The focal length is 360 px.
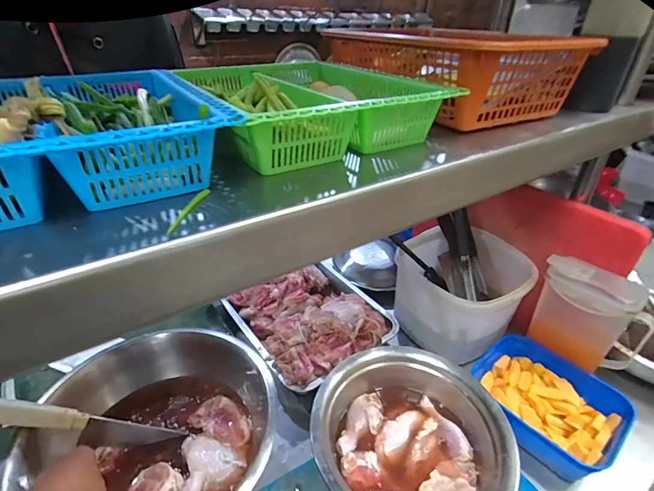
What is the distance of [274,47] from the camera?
2053 mm

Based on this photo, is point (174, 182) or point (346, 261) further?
point (346, 261)

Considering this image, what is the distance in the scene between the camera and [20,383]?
629mm

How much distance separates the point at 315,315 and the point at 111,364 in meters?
0.334

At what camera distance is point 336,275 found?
2.792ft

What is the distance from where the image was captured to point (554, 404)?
587 mm

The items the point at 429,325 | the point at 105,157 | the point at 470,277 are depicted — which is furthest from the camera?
the point at 470,277

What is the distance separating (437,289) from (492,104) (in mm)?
320

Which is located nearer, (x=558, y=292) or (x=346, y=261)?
(x=558, y=292)

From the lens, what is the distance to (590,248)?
61.8cm

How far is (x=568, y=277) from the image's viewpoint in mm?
568

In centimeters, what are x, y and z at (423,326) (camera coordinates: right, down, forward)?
(18.1, 15.1, 68.3)

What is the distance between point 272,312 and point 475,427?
413 mm

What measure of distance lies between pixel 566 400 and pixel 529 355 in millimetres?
85

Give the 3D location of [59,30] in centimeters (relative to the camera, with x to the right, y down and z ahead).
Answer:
(-49.2, -39.6, 67.0)

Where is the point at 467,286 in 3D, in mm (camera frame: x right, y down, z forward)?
(284, 83, 737)

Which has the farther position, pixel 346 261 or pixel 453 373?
pixel 346 261

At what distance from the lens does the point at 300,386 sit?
59.9cm

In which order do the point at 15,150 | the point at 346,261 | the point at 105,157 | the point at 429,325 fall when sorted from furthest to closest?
the point at 346,261 → the point at 429,325 → the point at 105,157 → the point at 15,150

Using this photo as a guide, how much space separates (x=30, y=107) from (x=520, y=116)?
45.9cm

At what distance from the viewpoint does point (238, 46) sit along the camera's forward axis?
1.921m

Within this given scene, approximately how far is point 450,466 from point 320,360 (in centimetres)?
24.6

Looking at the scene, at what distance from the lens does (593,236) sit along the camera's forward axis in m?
0.600
